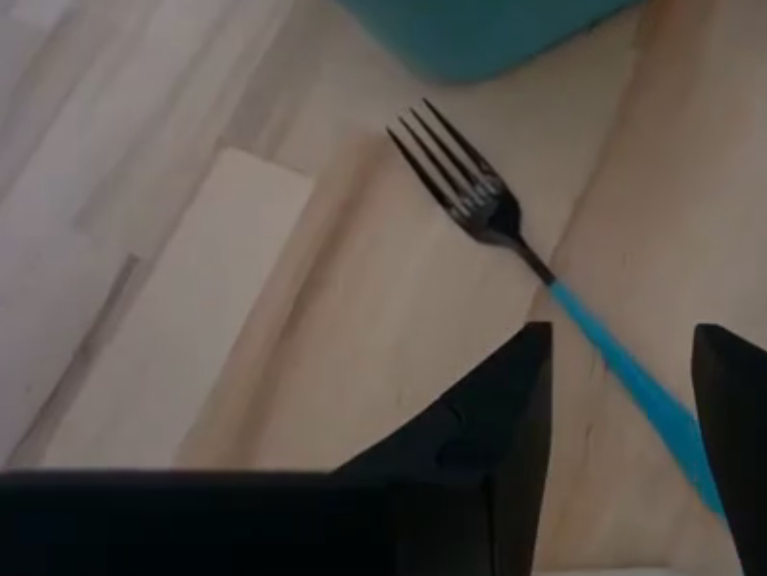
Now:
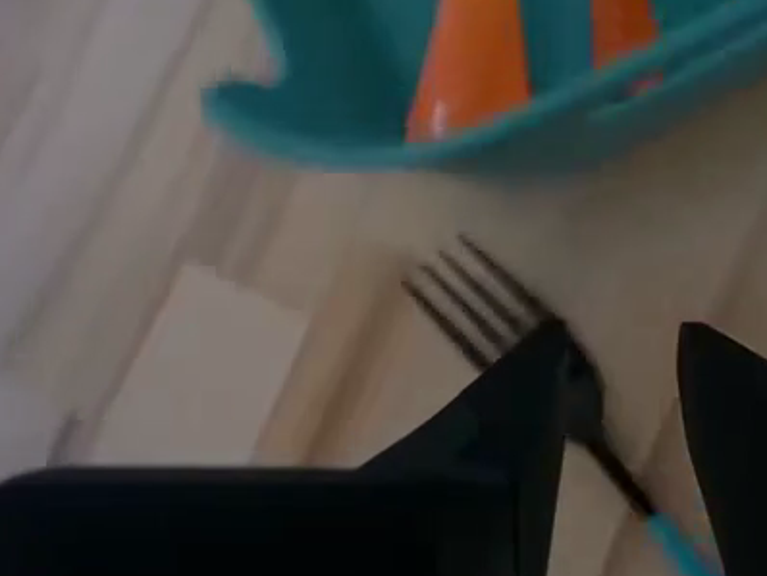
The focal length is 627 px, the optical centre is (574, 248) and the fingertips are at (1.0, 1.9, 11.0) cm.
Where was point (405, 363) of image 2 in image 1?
[373, 226]
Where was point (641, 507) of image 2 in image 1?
[547, 280]
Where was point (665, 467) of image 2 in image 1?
[567, 253]
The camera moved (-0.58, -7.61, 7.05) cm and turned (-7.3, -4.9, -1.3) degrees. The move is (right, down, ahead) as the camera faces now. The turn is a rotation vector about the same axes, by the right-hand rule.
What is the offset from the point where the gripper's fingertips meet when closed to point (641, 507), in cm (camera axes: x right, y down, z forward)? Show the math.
Same point in image 1: (547, 280)
Lens distortion: small
Without the rotation = (547, 280) rotated by (7.3, 4.9, 1.3) degrees = (601, 200)
Parallax in y = 200 - 507 = -307 px
Pixels from centre = 200 - 248 = -48 px
Depth = (focal length × move down - pixels from centre × move ahead) / parallax = (627 × (-7.61) - (-48) × 7.05) / (-307) = (-4771.47 - (-338.4)) / (-307) = -4433.07 / (-307) = 14.4 cm
Right of the camera = (x - centre x) × depth / focal length = (641 - 574) × 14.4 / 627 = 1.5 cm
Down from the camera = (y - centre y) × depth / focal length = (507 - 248) × 14.4 / 627 = 5.9 cm
Offset = (right, down, depth) - fingertips = (1.5, 5.9, 14.4) - (1.0, 1.9, 11.0) = (0.5, 4.0, 3.4) cm
Between the fingers? no
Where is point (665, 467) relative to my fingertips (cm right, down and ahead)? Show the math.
Same point in image 1: (567, 253)
Lens distortion: small
Without the rotation = (567, 253) rotated by (7.3, 4.9, 1.3) degrees = (622, 173)
Parallax in y = 173 - 467 = -294 px
Pixels from centre = 173 - 248 = -75 px
Depth = (focal length × move down - pixels from centre × move ahead) / parallax = (627 × (-7.61) - (-75) × 7.05) / (-294) = (-4771.47 - (-528.75)) / (-294) = -4242.72 / (-294) = 14.4 cm
Right of the camera = (x - centre x) × depth / focal length = (665 - 574) × 14.4 / 627 = 2.1 cm
Down from the camera = (y - centre y) × depth / focal length = (467 - 248) × 14.4 / 627 = 5.0 cm
Offset = (right, down, depth) - fingertips = (2.1, 5.0, 14.4) - (1.0, 1.9, 11.0) = (1.1, 3.1, 3.4) cm
Between the fingers? no
